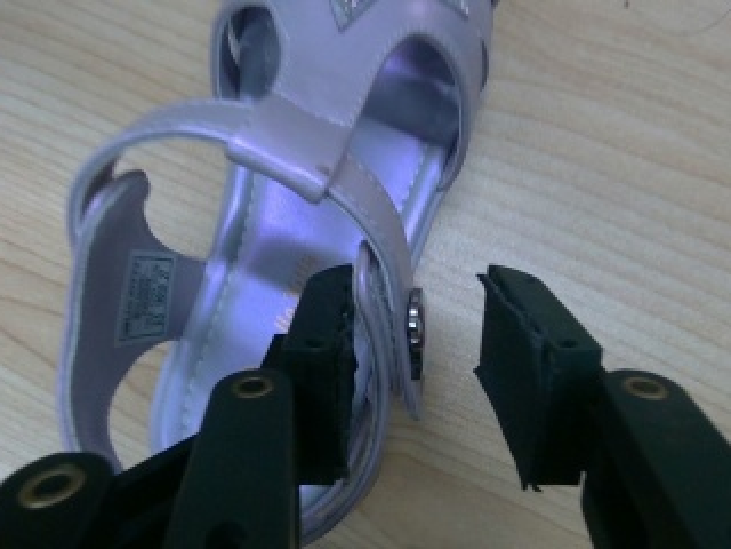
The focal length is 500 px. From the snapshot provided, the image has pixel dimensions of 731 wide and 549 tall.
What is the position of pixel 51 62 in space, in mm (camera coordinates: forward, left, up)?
(148, 93, 62)

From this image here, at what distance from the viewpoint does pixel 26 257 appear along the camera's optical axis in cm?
14.1

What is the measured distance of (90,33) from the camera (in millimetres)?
149

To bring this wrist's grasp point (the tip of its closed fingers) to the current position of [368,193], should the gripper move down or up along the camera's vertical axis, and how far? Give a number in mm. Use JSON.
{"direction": "up", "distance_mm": 20}

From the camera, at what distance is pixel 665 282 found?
142mm

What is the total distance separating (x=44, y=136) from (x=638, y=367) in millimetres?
183

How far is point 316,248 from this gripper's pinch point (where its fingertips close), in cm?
3.7

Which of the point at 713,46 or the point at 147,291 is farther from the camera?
the point at 713,46

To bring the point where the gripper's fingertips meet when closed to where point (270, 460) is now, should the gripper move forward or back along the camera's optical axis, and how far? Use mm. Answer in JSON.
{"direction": "back", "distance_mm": 56}

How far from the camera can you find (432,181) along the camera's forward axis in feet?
0.447

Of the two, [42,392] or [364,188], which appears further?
[42,392]

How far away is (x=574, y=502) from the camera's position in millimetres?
135

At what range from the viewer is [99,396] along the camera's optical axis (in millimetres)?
92

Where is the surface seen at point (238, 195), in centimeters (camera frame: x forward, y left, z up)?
(13.5, 3.4, 2.1)

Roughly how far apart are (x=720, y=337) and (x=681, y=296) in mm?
16

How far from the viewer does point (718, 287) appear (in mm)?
142

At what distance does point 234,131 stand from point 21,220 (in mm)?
100

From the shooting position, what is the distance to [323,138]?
0.085m

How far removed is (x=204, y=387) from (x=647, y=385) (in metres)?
0.096

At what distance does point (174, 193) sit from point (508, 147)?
98 mm

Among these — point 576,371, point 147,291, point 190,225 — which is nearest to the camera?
point 576,371

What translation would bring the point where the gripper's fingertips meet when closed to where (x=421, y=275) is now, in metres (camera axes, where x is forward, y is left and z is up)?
(0.030, -0.004, 0.006)

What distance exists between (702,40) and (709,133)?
31 mm

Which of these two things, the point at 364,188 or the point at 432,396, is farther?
the point at 432,396

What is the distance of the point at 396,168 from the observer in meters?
0.138

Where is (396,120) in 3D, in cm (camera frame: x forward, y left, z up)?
(13.7, -0.9, 4.3)

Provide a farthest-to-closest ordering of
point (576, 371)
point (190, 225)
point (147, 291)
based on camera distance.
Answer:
point (190, 225) → point (147, 291) → point (576, 371)
